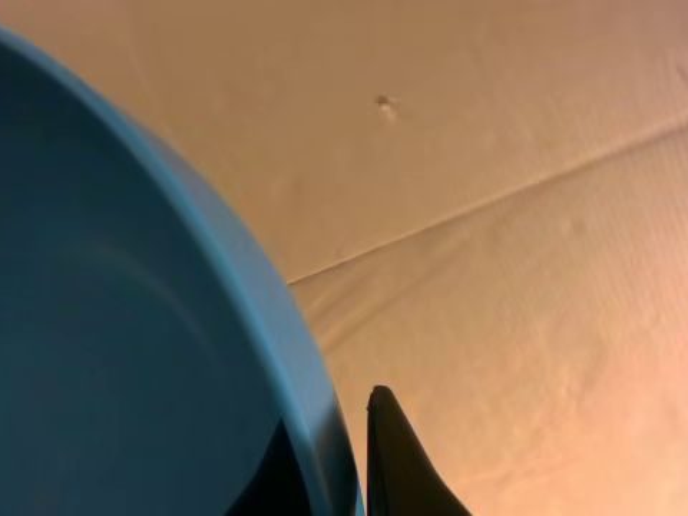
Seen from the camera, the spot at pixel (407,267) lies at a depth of 43.3 cm.
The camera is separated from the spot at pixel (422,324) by 45.2 cm.
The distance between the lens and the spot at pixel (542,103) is 36.0 cm.
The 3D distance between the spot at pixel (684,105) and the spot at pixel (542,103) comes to 10.1 cm.
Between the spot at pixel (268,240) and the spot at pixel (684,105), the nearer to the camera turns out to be the spot at pixel (684,105).
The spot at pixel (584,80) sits 34.8 cm from the camera.
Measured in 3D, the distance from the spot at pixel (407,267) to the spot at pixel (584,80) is 20.7 cm.
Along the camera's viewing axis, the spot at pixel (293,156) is 42.0 cm out.
